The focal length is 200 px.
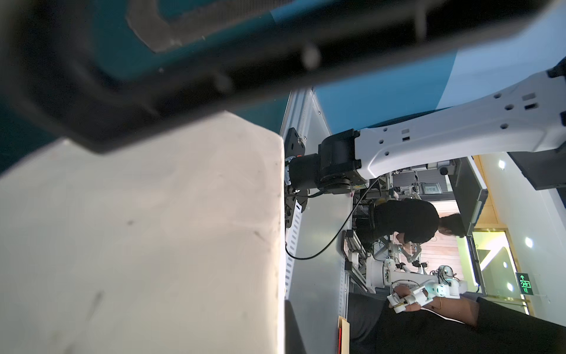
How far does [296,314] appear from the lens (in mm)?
390

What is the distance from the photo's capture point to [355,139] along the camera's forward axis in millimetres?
307

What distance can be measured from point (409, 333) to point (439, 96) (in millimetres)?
715

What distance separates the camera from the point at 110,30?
16.4cm

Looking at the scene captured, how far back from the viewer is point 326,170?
320mm

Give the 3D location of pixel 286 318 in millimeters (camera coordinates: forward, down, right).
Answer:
(77, 46, 3)

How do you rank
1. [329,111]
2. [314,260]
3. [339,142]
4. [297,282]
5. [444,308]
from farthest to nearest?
1. [444,308]
2. [329,111]
3. [314,260]
4. [297,282]
5. [339,142]

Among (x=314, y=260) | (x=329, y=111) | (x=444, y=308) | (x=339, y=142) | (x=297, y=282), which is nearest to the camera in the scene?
(x=339, y=142)

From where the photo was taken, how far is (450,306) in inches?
27.84

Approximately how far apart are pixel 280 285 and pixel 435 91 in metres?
0.616

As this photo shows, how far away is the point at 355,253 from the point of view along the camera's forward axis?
2.331 feet

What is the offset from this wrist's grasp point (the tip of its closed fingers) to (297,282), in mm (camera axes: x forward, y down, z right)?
(304, 121, 37)

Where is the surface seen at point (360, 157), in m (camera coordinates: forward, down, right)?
(0.291, -0.046, 0.119)

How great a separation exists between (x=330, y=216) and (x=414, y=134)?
372mm

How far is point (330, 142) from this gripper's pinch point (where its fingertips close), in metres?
0.286

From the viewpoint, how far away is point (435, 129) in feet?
0.757

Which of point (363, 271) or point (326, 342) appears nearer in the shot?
point (326, 342)

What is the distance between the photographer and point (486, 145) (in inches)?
7.91

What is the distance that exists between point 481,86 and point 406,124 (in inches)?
14.17

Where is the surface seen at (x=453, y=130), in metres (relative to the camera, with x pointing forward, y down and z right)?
(0.217, -0.062, 0.191)

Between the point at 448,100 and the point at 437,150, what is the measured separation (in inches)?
15.33

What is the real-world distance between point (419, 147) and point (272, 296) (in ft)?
0.843

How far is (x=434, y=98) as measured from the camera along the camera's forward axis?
49.9cm

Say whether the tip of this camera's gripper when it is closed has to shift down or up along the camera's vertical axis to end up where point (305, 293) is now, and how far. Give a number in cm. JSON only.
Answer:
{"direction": "down", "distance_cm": 15.5}

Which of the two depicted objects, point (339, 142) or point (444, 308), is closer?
point (339, 142)

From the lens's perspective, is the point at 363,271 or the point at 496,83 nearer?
the point at 496,83
